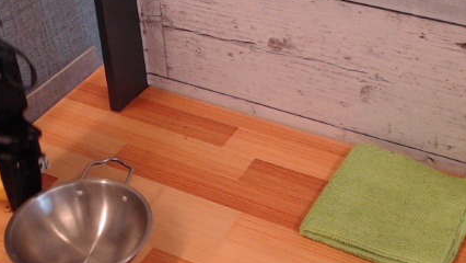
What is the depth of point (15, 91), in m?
0.470
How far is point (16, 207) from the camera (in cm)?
48.1
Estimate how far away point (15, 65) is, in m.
0.464
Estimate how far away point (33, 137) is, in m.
0.445
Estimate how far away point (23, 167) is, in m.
0.464
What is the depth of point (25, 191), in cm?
48.6
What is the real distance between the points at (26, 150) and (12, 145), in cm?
1.0
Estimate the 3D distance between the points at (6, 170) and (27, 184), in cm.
2.9
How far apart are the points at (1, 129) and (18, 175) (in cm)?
3.3
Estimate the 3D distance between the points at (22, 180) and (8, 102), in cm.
5.5
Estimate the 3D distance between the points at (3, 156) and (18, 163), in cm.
1.0
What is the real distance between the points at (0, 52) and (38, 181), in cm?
9.4
